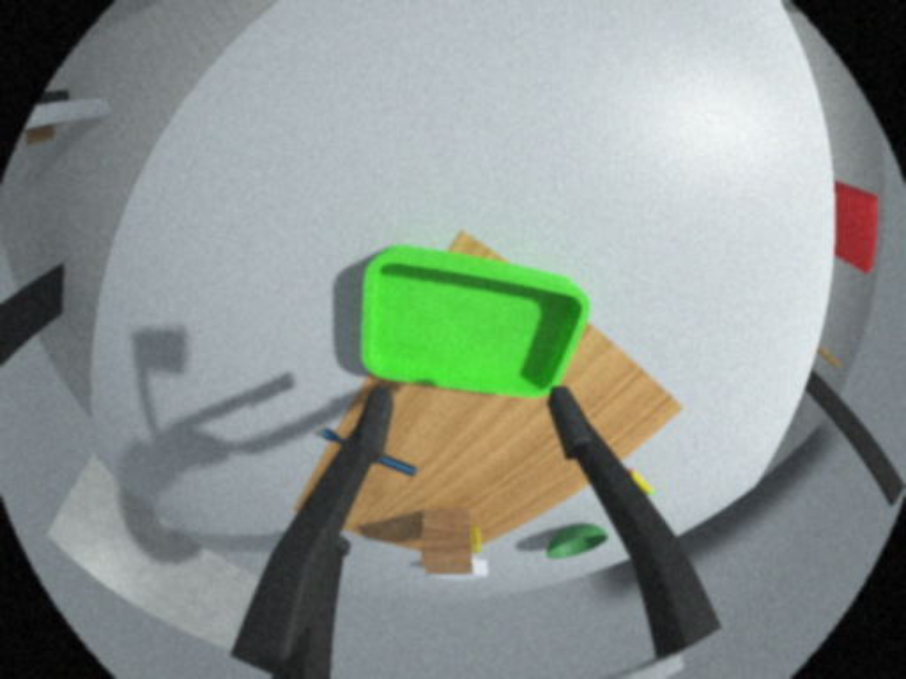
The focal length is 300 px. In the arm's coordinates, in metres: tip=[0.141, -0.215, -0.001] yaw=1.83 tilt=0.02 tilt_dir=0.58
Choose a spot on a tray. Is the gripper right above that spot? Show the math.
Tray: at (469, 322)
Where the gripper would land: (465, 328)
Gap right in the image ≈ 0.003 m
Gap up in the image ≈ 0.003 m
Image right, in the arm's axes = (cos(yaw), sin(yaw)) = (cos(1.83), sin(1.83)) = (-0.256, 0.967)
Image up, in the arm's axes = (-sin(yaw), cos(yaw)) = (-0.967, -0.256)
Move = gap right * image right + gap up * image up = 0.003 * (-0.256, 0.967) + 0.003 * (-0.967, -0.256) = (-0.004, 0.002) m
Target = tip + move = (0.141, -0.215) + (-0.004, 0.002) = (0.137, -0.213) m
Length of the move = sqrt((-0.004)^2 + 0.002^2) = 0.004 m
Lined up (within 0.02 m)? 0.004 < 0.02, so yes
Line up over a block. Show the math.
Block: at (446, 541)
Where the gripper would land: (465, 328)
Gap right in the image ≈ -0.015 m
Gap up in the image ≈ -0.239 m
Image right, in the arm's axes = (cos(yaw), sin(yaw)) = (cos(1.83), sin(1.83)) = (-0.256, 0.967)
Image up, in the arm's axes = (-sin(yaw), cos(yaw)) = (-0.967, -0.256)
Move = gap right * image right + gap up * image up = -0.015 * (-0.256, 0.967) + (-0.239) * (-0.967, -0.256) = (0.235, 0.047) m
Target = tip + move = (0.141, -0.215) + (0.235, 0.047) = (0.376, -0.168) m
Length of the move = sqrt(0.235^2 + 0.047^2) = 0.240 m
Lined up before moving (within 0.02 m)? 0.240 >= 0.02, so no
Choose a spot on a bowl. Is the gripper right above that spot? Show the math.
Bowl: at (577, 545)
Where the gripper would land: (465, 328)
Gap right in the image ≈ 0.195 m
Gap up in the image ≈ -0.391 m
Image right, in the arm's axes = (cos(yaw), sin(yaw)) = (cos(1.83), sin(1.83)) = (-0.256, 0.967)
Image up, in the arm's axes = (-sin(yaw), cos(yaw)) = (-0.967, -0.256)
Move = gap right * image right + gap up * image up = 0.195 * (-0.256, 0.967) + (-0.391) * (-0.967, -0.256) = (0.328, 0.289) m
Target = tip + move = (0.141, -0.215) + (0.328, 0.289) = (0.469, 0.074) m
Length of the move = sqrt(0.328^2 + 0.289^2) = 0.437 m
Lined up (within 0.02 m)? 0.437 >= 0.02, so no
